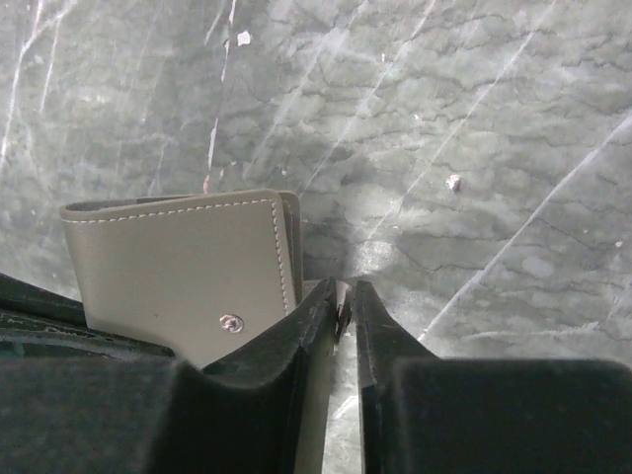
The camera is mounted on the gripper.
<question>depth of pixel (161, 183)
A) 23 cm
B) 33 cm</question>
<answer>A)</answer>
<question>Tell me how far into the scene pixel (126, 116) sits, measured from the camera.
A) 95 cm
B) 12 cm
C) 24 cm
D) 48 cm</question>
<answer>C)</answer>
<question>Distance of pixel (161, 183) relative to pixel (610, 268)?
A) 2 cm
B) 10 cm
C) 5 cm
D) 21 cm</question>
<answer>D)</answer>
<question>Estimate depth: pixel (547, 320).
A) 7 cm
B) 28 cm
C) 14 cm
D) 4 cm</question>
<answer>C)</answer>
